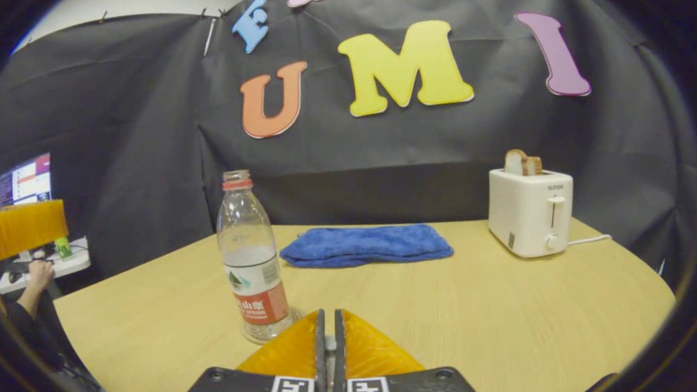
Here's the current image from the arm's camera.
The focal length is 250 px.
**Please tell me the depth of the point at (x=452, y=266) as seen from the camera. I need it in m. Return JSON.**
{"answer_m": 0.438}

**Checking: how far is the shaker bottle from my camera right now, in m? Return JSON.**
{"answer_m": null}

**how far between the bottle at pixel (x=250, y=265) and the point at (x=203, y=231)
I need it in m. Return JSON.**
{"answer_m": 0.955}

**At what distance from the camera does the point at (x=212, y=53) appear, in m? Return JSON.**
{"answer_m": 0.890}

